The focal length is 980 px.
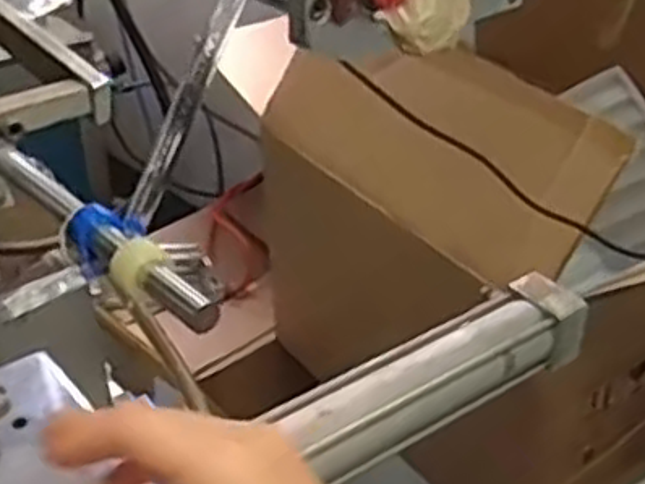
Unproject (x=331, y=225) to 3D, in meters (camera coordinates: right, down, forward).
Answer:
(0.009, -0.017, 1.073)

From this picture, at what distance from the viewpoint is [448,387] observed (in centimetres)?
59.2

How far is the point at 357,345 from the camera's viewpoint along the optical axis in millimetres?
1145

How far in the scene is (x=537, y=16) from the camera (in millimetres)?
1116

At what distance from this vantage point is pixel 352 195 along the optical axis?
101.4 centimetres

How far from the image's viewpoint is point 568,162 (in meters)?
0.836

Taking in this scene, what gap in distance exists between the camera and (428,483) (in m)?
1.063

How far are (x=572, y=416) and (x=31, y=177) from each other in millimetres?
644

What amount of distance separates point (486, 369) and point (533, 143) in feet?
1.041

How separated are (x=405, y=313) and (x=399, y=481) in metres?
0.193

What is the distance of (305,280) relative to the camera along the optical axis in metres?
1.169

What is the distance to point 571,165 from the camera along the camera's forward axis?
832 millimetres

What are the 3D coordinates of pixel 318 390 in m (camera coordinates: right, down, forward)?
(-0.003, 0.090, 0.584)

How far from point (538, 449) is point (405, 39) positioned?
0.690 m

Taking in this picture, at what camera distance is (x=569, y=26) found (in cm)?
109.3

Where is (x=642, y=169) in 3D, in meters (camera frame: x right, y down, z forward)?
(0.347, -0.078, 1.076)
